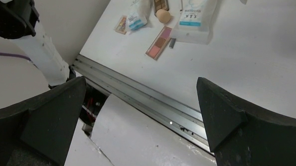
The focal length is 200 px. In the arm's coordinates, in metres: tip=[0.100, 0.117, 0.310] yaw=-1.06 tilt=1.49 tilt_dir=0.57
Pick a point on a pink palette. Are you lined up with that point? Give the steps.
Pink palette: pixel (159, 42)
Spot straight below the gripper: (246, 142)
Error right in the image ≈ -0.170 m
Error up in the image ≈ 0.297 m
Image right, in the arm's axes = (cos(yaw), sin(yaw)) = (cos(-1.06), sin(-1.06)) = (0.489, -0.872)
Image up, in the arm's axes = (-sin(yaw), cos(yaw)) = (0.872, 0.489)
Move = error right × image right + error up × image up = -0.170 × (0.489, -0.872) + 0.297 × (0.872, 0.489) = (0.176, 0.293) m
Target = tip + move = (0.100, 0.117) + (0.176, 0.293) = (0.276, 0.410) m
Distance to move = √(0.176² + 0.293²) = 0.342 m
Lined up (within 0.02 m)? 0.342 ≥ 0.02, so no
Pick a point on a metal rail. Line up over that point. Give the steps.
Metal rail: pixel (148, 98)
Spot straight below the gripper: (246, 142)
Error right in the image ≈ -0.218 m
Error up in the image ≈ 0.137 m
Image right, in the arm's axes = (cos(yaw), sin(yaw)) = (cos(-1.06), sin(-1.06)) = (0.489, -0.872)
Image up, in the arm's axes = (-sin(yaw), cos(yaw)) = (0.872, 0.489)
Move = error right × image right + error up × image up = -0.218 × (0.489, -0.872) + 0.137 × (0.872, 0.489) = (0.013, 0.257) m
Target = tip + move = (0.100, 0.117) + (0.013, 0.257) = (0.113, 0.374) m
Distance to move = √(0.013² + 0.257²) = 0.257 m
Lined up already (within 0.02 m)? 0.257 ≥ 0.02, so no
